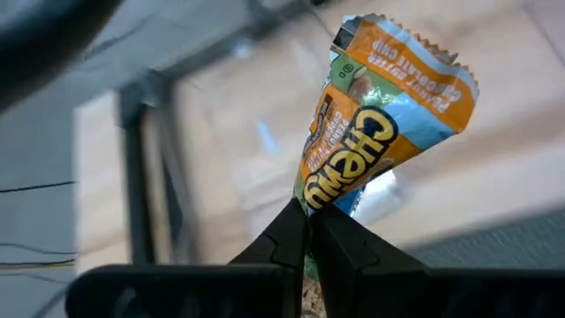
orange Chewy granola bar (x, y): (x=375, y=132)
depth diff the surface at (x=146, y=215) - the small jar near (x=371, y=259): Not visible
Euclidean the surface at (x=276, y=169)–the surface at (x=398, y=253): 9.5 in
